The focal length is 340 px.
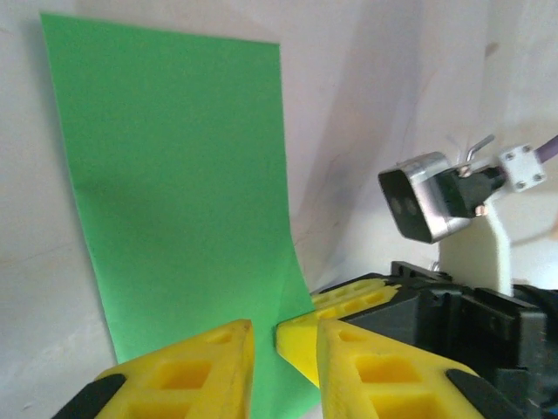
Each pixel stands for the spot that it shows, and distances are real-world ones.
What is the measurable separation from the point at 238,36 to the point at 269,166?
5.7 cm

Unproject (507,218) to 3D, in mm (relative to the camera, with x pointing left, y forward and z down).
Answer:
(-396, 589, 17)

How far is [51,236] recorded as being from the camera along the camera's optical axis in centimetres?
9.6

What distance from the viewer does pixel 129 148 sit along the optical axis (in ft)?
0.358

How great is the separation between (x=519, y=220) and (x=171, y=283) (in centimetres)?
63.6

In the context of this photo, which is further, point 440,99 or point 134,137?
point 440,99

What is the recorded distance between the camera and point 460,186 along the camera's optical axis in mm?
152

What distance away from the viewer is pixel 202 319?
5.69 inches

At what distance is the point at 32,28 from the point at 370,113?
0.196m

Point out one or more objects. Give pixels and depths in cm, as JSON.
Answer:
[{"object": "white bracket", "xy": [474, 253], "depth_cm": 16.7}]

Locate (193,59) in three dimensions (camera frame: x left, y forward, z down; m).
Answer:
(0.031, 0.122, -0.053)

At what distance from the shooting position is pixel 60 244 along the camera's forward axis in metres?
0.098

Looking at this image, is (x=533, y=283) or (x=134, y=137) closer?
(x=134, y=137)

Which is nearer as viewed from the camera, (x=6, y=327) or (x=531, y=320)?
(x=6, y=327)

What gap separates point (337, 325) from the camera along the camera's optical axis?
0.085m

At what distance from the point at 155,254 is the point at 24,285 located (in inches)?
1.54

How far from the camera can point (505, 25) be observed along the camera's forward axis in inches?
20.25

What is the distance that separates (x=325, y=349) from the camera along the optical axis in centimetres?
7.8
